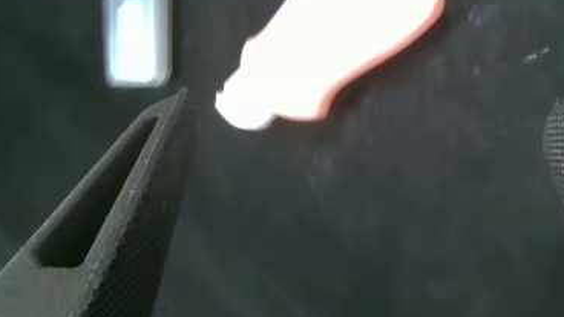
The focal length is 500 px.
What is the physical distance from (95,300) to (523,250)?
7.50 inches

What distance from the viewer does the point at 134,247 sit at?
0.094 m

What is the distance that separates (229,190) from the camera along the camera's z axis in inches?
11.06

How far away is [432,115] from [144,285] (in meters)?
0.164

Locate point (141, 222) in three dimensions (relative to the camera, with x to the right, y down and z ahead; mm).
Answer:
(-26, 12, 97)

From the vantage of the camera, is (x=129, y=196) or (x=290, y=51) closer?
(x=129, y=196)

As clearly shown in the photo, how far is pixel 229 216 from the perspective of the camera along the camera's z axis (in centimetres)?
28.3

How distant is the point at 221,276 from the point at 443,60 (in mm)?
170

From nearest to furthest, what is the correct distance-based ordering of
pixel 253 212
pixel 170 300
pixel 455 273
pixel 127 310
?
pixel 127 310 → pixel 455 273 → pixel 253 212 → pixel 170 300

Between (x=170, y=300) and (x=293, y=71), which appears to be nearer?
(x=293, y=71)

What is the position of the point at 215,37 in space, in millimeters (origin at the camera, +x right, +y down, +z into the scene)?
(-36, -67, 276)

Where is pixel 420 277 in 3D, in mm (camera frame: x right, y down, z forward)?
(67, 57, 236)

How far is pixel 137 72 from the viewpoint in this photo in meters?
0.291

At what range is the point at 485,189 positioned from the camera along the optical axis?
217 mm

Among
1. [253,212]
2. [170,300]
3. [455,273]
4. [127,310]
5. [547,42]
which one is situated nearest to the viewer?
[127,310]

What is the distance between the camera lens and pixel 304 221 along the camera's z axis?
26.2 centimetres

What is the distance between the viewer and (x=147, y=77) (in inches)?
11.36

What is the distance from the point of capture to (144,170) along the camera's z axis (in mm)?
103

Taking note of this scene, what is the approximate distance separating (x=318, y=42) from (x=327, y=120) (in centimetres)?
4.2

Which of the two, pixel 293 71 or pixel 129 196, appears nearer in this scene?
pixel 129 196

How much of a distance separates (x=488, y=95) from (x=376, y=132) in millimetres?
55

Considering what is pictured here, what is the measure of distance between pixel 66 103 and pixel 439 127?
0.233 metres

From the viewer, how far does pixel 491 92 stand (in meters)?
0.212
